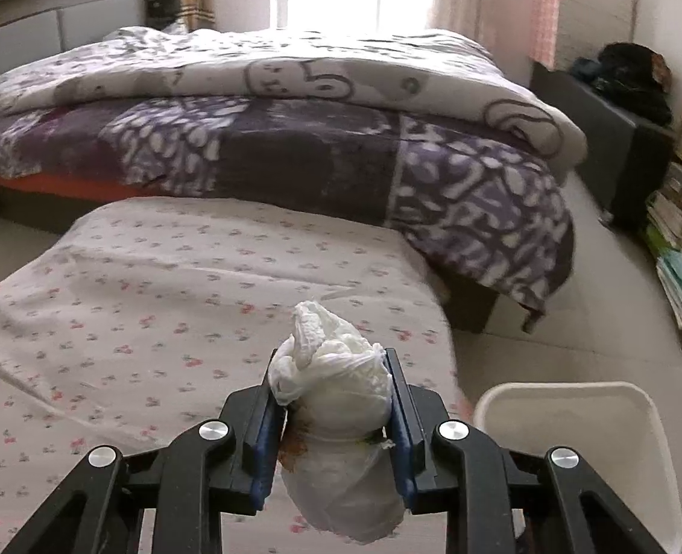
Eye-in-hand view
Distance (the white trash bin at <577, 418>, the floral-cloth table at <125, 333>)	19 in.
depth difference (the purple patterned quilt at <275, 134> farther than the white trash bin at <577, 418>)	7 in.
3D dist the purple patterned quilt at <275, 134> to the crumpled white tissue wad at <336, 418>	20 in.
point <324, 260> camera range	17 in.
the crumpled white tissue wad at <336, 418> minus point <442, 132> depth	-17 in.
